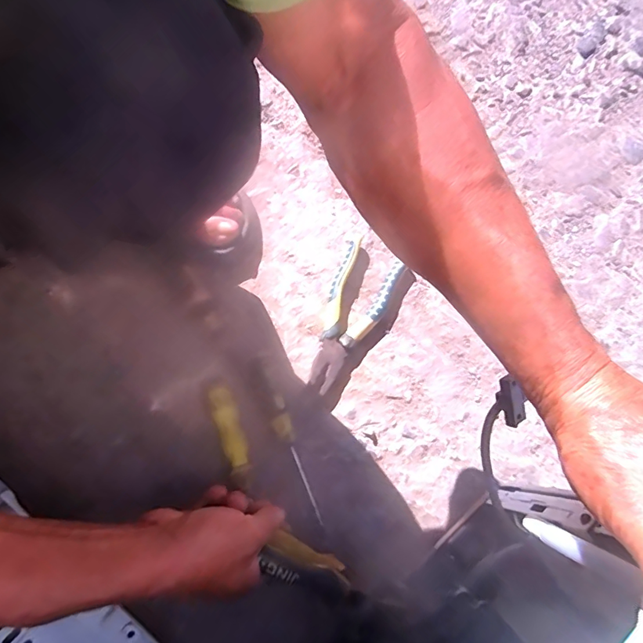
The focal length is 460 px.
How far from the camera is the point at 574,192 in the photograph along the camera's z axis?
23.74 inches

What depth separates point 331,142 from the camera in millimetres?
284

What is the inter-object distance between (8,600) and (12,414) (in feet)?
0.93

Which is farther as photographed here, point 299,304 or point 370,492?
point 299,304

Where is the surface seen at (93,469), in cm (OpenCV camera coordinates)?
(-23.8, 15.4, 47.4)

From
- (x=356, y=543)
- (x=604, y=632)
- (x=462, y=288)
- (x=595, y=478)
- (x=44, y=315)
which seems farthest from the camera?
(x=44, y=315)

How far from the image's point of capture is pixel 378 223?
28.8 cm

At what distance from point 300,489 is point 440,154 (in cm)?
35.7

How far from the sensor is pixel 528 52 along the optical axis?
0.68 m

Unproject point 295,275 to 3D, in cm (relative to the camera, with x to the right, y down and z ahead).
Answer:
(-3.1, -5.5, 54.9)

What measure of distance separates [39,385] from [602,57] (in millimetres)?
884

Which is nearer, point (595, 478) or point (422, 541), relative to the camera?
point (595, 478)

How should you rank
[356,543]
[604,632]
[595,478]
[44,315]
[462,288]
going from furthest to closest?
1. [44,315]
2. [356,543]
3. [604,632]
4. [462,288]
5. [595,478]

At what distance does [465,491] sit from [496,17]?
678 mm

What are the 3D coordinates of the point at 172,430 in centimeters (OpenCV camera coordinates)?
(-15.9, 11.6, 48.7)

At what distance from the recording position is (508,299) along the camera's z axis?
0.24 meters

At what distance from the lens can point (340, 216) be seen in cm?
57.4

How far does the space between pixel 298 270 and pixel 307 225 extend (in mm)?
61

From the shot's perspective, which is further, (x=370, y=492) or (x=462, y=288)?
(x=370, y=492)

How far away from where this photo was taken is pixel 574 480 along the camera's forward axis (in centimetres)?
21.7

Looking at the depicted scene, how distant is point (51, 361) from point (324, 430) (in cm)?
31.4

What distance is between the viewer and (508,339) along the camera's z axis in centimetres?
24.5

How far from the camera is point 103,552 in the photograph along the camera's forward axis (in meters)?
0.30
